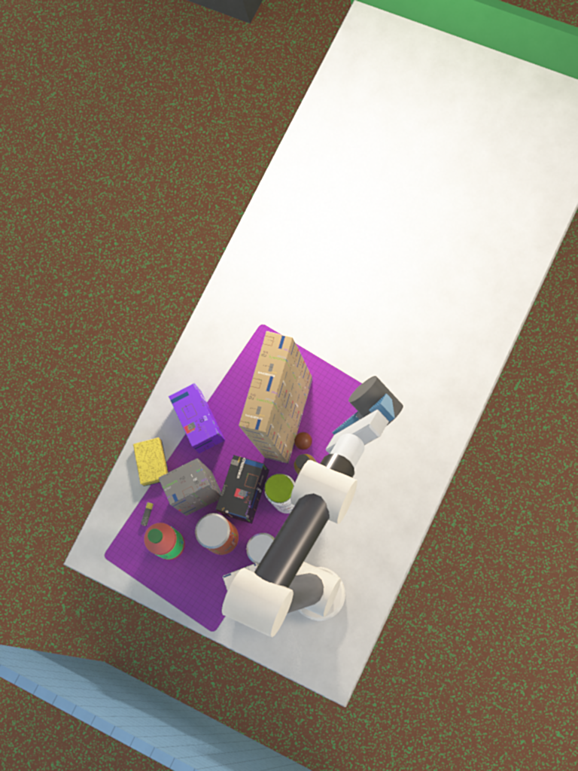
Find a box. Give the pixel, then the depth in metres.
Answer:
[242, 489], 2.695 metres

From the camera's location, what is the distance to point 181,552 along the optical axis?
2.746 m

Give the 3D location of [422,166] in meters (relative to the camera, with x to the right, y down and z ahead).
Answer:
(0.308, -0.504, 2.909)

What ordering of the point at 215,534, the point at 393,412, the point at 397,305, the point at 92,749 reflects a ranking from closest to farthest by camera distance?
the point at 393,412 → the point at 215,534 → the point at 397,305 → the point at 92,749

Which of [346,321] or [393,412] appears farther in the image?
[346,321]

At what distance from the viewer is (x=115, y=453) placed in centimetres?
355.6

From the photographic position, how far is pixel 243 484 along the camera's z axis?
2697 millimetres

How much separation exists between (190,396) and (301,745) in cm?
107.2

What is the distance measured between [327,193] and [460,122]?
352mm

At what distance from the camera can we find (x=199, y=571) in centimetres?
274.1

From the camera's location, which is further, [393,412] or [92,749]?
[92,749]

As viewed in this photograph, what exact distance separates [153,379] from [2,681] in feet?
3.040

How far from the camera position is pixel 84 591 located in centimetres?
346.7

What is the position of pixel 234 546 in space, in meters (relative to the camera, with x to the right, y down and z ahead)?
(-0.118, 0.347, 2.725)

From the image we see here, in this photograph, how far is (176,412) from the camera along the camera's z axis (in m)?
2.765

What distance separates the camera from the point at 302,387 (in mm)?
2736

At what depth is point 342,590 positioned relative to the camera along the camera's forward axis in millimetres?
2652

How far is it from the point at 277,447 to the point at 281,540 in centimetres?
49.3
